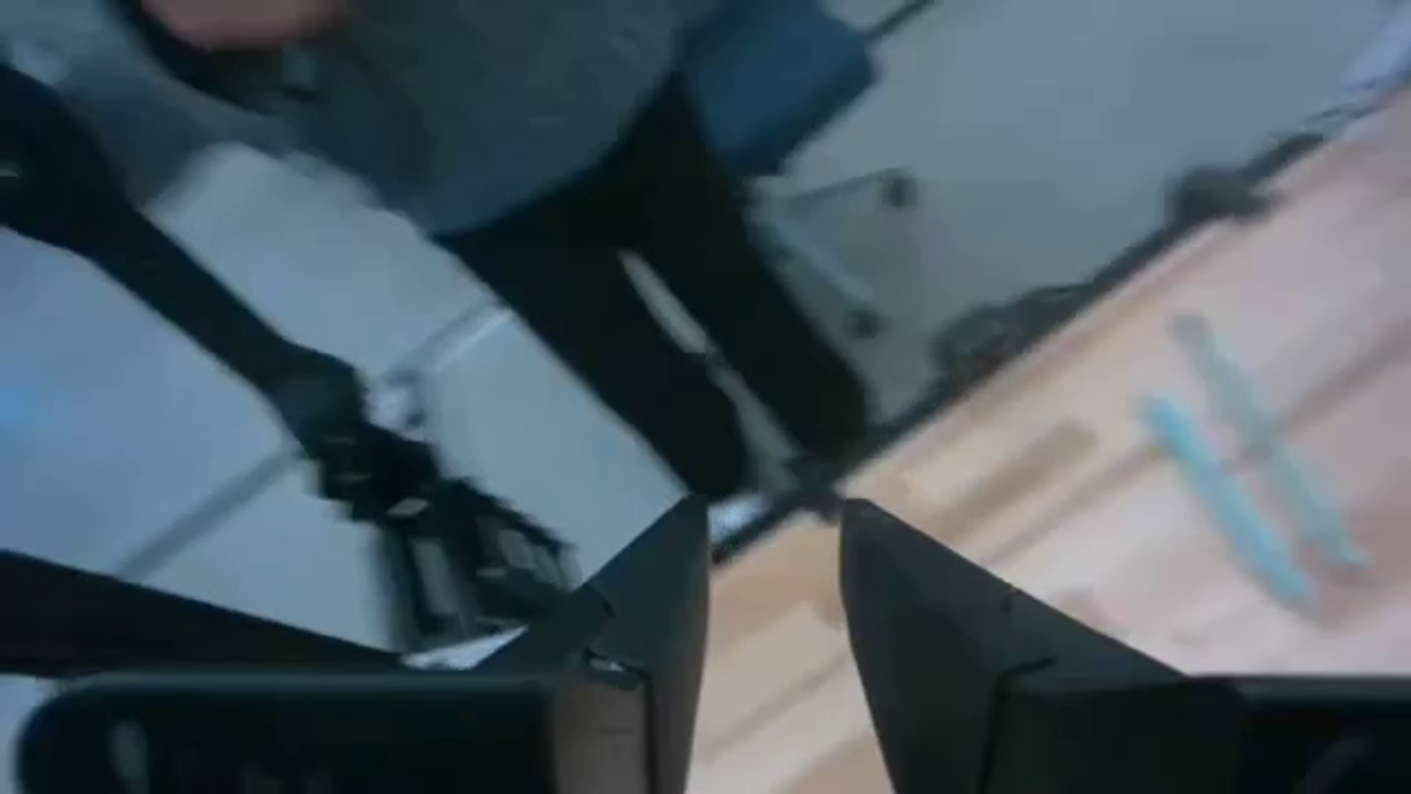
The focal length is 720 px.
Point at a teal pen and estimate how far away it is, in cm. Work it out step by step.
Pixel: (1237, 400)
Edges: (1183, 316), (1347, 562)
Size in pixels = √((1347 - 1183)² + (562 - 316)²) = 296 px
True size ≈ 17.3 cm
Distance = focal length · true size / size in pixels = 720 · 17.3 / 296 = 42.1 cm
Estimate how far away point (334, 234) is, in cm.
268.7
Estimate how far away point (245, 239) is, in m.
2.876
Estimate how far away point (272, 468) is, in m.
2.082
